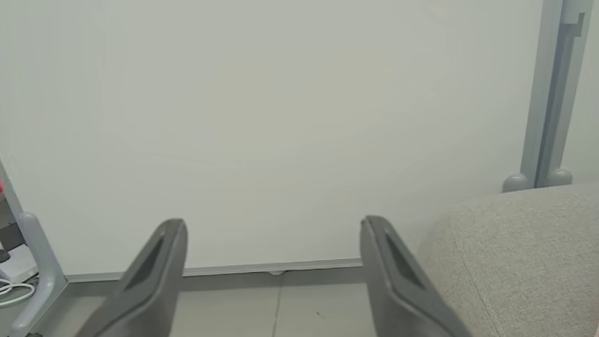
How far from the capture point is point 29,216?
834 millimetres

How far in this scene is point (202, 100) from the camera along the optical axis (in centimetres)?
73.7

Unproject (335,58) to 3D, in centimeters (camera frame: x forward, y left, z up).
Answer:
(70.9, -5.8, 17.7)

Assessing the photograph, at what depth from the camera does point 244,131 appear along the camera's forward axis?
0.76m

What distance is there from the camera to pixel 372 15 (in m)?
0.68

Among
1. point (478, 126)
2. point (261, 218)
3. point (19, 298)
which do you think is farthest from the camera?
point (19, 298)

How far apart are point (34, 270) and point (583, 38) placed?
4.136 feet

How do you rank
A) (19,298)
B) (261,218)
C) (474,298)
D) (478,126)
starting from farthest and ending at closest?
(19,298) > (261,218) > (478,126) > (474,298)

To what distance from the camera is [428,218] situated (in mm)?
831

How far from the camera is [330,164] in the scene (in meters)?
0.79

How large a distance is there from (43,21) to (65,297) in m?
0.62

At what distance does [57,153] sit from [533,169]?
2.864 ft

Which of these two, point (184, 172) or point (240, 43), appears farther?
point (184, 172)

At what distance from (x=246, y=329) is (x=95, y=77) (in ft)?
1.79

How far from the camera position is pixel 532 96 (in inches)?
28.94

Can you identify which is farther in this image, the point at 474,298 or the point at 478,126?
the point at 478,126

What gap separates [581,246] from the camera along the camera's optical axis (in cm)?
39.4

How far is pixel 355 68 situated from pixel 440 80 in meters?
0.14

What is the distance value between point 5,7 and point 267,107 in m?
0.46

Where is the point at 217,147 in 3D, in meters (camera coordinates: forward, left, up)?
(0.774, 0.149, 0.037)

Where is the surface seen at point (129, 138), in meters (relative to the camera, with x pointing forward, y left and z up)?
(0.766, 0.310, 0.054)

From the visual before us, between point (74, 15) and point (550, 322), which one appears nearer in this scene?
point (550, 322)

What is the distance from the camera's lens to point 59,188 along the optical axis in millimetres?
813
